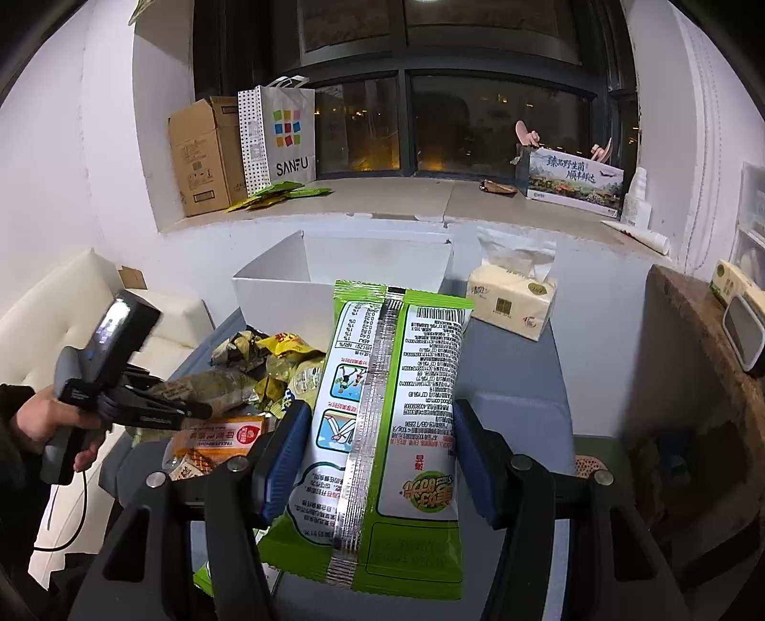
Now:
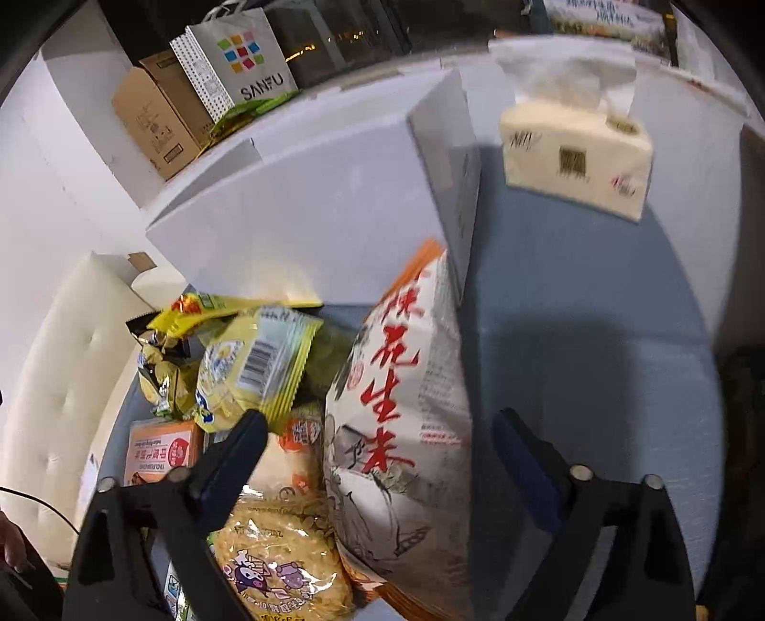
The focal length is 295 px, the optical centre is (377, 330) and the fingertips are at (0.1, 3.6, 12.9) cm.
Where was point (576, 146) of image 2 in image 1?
[507, 299]
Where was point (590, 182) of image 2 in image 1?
[511, 318]
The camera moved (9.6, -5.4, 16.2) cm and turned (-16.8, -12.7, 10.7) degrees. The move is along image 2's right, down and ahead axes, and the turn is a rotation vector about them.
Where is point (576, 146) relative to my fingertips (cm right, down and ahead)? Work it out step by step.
Same point in image 1: (507, 299)
Lens distortion: too large to triangulate
Depth by eye ~ 15.2 cm
Right of the camera ~ 15.2 cm
Down from the camera ~ -14.0 cm
From the fingertips = (right, down, depth) - fingertips = (15.2, -14.0, 15.2) - (0.1, 3.6, 12.9) = (15.1, -17.6, 2.3) cm
Between the fingers? no
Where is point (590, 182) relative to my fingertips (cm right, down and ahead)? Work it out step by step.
Same point in image 1: (511, 318)
Lens distortion: too large to triangulate
Depth by eye ~ 16.6 cm
Right of the camera ~ 17.0 cm
Down from the camera ~ -11.8 cm
From the fingertips = (right, down, depth) - fingertips = (17.0, -11.8, 16.6) - (0.1, 3.6, 12.9) = (16.9, -15.4, 3.7) cm
Between the fingers? no
